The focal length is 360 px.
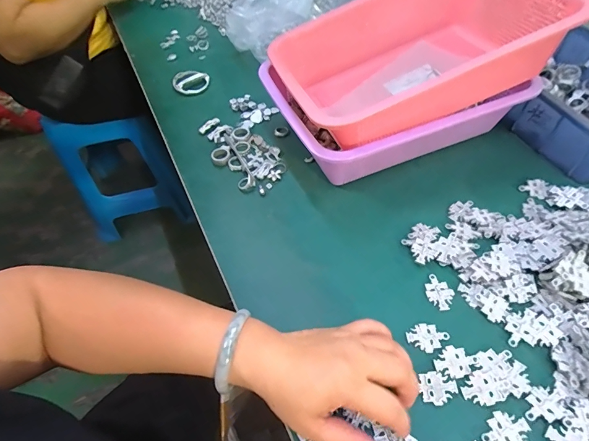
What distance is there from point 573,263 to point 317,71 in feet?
1.229

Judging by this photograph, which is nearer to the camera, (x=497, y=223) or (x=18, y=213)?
(x=497, y=223)

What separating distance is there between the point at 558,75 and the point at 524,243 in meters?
0.291

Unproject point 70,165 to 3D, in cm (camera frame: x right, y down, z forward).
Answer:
(-69.7, -17.0, 109.2)

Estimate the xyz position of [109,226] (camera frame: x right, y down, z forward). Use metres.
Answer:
(-0.683, 0.024, 1.303)

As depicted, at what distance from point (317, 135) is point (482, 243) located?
234mm

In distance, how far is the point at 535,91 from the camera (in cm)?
42.4

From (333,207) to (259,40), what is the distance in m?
0.344

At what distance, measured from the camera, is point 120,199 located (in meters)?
1.195

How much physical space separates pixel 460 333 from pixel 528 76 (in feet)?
0.979

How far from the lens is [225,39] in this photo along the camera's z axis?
693mm

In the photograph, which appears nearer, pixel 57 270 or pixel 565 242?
pixel 57 270

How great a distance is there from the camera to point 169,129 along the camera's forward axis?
53.4 cm

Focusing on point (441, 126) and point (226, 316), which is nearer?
point (226, 316)

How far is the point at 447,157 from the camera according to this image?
46.5 centimetres

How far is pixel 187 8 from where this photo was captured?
778mm

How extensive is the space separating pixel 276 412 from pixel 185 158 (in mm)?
354

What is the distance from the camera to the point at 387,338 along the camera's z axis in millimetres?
295

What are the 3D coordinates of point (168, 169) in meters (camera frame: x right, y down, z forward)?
(-0.406, -0.164, 1.140)

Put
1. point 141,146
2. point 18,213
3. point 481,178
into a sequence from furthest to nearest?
point 18,213
point 141,146
point 481,178

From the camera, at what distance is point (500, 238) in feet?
1.272

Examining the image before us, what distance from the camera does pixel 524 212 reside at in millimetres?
413

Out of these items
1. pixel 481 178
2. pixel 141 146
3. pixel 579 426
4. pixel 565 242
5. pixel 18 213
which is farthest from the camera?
pixel 18 213
